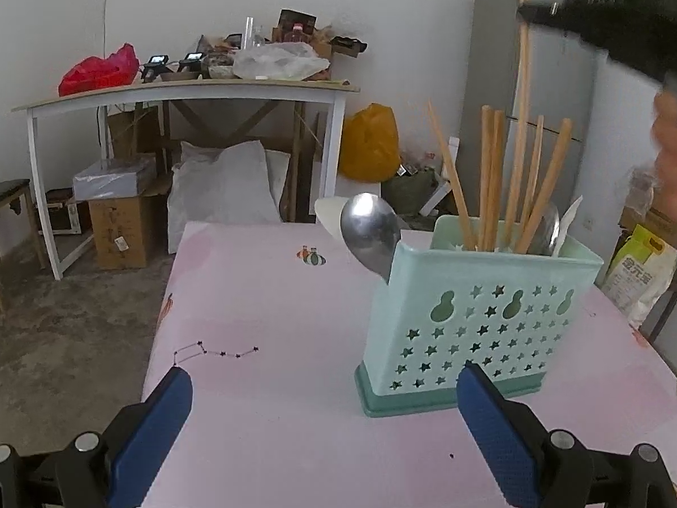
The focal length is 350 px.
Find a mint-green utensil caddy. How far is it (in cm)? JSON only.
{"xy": [451, 305], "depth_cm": 20.5}
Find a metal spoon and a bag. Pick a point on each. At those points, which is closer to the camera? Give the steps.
Metal spoon: pixel (369, 223), depth ≈ 20.1 cm
Bag: pixel (369, 155), depth ≈ 161.9 cm
Comparison: 20.1 < 161.9
Closer: metal spoon
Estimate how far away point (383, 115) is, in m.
1.742
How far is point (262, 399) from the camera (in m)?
0.253
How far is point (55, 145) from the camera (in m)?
1.454
